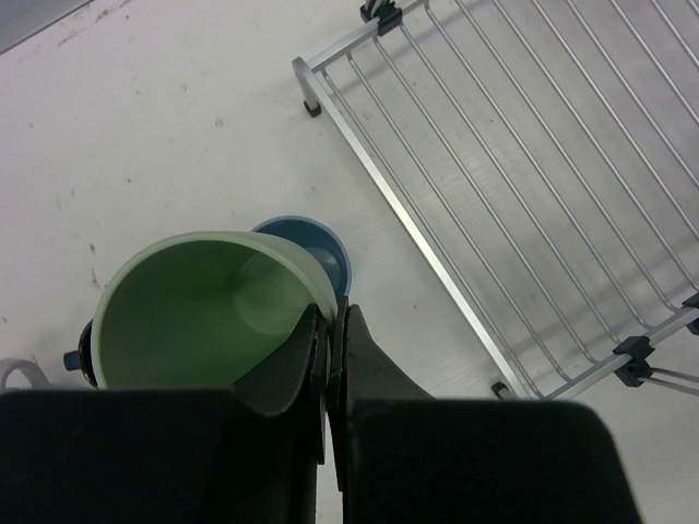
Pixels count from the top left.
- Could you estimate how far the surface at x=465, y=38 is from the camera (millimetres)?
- 371 mm
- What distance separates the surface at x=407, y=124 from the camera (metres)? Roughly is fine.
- 0.37 m
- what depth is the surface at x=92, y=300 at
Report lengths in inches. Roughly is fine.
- 15 in
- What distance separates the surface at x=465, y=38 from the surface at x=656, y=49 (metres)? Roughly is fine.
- 0.16 m
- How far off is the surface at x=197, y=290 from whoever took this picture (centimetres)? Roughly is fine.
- 18 cm
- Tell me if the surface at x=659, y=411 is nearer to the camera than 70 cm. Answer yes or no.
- yes
